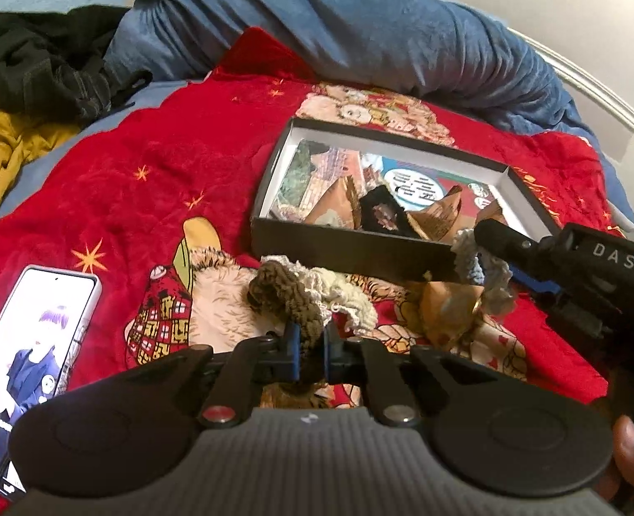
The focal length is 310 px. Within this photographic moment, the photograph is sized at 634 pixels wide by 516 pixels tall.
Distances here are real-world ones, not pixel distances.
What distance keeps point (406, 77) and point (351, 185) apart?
1.827 feet

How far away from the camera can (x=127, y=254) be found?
7.70 inches

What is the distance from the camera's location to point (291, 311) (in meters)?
0.14

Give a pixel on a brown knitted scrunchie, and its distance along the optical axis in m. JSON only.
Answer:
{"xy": [285, 294], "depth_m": 0.144}

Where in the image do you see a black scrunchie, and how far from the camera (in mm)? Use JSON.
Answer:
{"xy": [383, 212], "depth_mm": 252}

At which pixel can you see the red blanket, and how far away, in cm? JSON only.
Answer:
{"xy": [147, 185], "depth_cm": 26.4}

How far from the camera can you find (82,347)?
0.14m

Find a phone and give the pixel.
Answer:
(35, 330)

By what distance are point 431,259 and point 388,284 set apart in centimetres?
3.8

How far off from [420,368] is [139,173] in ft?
1.03

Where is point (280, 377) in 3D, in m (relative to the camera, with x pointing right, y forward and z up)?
(-0.012, 0.099, -0.041)

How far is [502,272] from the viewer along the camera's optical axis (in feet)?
0.52

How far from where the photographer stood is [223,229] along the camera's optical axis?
241mm

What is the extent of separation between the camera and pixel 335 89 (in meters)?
0.60

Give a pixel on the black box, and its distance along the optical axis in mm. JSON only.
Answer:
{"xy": [355, 251], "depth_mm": 217}

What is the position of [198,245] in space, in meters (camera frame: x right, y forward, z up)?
(-0.091, 0.226, 0.009)

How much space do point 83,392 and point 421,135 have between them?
0.54 metres

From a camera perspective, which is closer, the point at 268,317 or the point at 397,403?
the point at 397,403

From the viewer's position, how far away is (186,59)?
1.746 ft

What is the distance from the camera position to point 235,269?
8.55 inches

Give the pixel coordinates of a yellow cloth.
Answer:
(10, 152)

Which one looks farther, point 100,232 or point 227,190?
point 227,190
